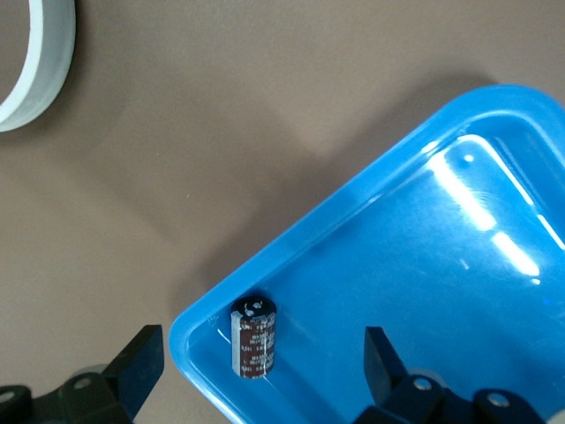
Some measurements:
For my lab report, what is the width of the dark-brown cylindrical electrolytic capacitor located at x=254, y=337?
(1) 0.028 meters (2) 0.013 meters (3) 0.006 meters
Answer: 1
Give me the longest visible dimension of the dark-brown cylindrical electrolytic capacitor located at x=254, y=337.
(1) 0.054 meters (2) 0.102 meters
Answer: 1
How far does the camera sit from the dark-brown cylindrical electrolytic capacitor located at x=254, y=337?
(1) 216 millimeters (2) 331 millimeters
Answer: 1
